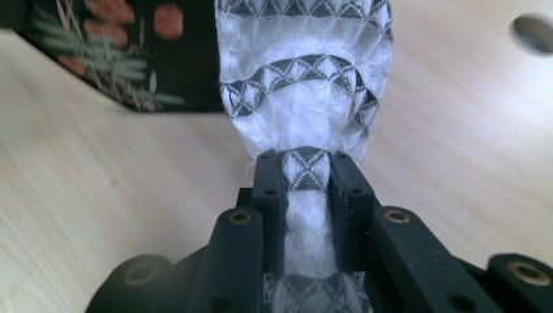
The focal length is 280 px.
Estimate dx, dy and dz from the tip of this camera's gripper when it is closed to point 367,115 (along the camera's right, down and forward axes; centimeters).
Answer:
(2.8, -2.3, 0.3)

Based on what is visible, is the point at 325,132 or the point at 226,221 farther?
the point at 325,132

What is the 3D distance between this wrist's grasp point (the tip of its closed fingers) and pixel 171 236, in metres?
0.12

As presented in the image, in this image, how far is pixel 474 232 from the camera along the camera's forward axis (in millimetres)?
197

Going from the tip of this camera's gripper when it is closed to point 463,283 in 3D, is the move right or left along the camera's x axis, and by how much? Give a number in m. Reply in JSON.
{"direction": "right", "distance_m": 0.024}

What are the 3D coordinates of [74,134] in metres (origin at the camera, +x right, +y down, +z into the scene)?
(-0.150, -0.016, 0.210)

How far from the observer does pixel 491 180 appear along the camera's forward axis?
212 millimetres

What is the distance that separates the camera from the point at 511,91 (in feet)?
0.79

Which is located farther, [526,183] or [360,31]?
[526,183]

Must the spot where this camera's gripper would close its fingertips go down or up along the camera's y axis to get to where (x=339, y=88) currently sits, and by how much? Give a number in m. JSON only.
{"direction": "up", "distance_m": 0.030}

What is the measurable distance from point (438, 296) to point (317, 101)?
0.07 metres

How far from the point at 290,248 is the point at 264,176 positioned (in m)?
0.02

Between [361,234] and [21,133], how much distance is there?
253mm

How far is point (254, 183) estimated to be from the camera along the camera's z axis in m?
0.08

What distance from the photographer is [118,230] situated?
18.8cm

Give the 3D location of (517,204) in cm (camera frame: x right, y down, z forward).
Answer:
(17.7, 3.5, 20.6)

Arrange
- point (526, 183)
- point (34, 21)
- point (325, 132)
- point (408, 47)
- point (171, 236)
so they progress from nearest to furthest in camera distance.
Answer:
point (325, 132) → point (34, 21) → point (171, 236) → point (526, 183) → point (408, 47)

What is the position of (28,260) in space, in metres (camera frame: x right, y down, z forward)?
(-0.158, 0.066, 0.179)

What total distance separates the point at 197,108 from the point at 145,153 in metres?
0.05

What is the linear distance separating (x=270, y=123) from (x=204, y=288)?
0.06 meters

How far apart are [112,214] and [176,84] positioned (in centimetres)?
9.8

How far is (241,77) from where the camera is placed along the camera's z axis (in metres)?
0.11

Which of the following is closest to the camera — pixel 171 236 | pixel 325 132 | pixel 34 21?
pixel 325 132

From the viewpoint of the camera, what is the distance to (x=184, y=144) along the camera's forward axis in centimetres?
21.2

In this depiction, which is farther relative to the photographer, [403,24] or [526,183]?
[403,24]

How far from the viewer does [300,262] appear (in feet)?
0.27

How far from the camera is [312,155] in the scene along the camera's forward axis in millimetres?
90
